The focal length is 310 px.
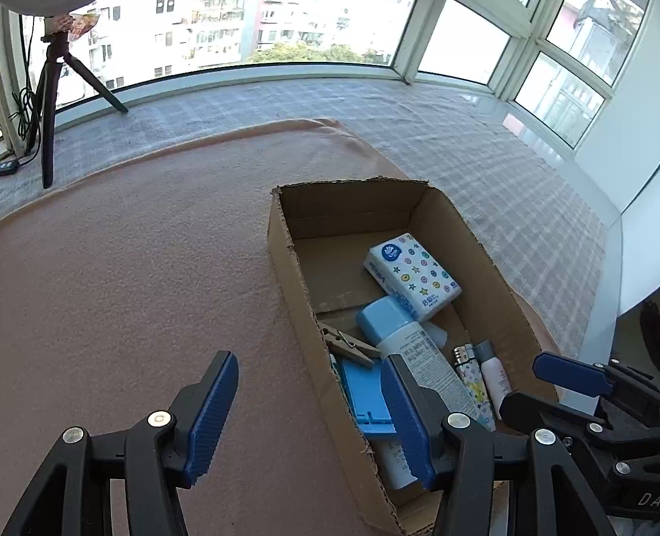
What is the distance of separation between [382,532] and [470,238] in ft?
0.841

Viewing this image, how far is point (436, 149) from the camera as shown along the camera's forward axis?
0.511 metres

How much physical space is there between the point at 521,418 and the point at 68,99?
0.663m

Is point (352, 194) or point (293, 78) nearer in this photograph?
point (352, 194)

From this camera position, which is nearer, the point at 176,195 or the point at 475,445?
the point at 475,445

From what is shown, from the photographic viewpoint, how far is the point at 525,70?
981 mm

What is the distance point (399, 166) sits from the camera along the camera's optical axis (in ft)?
1.425

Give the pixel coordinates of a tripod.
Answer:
(49, 97)

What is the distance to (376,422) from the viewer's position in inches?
6.80

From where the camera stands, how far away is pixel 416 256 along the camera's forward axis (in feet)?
0.879

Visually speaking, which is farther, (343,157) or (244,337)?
(343,157)

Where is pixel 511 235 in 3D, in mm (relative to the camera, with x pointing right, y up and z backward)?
(275, 50, -413)

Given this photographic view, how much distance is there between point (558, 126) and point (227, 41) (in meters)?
1.354

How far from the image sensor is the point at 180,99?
42.8 cm

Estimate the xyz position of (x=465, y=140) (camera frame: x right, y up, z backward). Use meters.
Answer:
(0.297, 0.276, -0.591)

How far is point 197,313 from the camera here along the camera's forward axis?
22.6 cm

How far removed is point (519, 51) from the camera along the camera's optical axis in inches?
36.10

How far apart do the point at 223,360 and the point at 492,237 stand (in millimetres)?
403
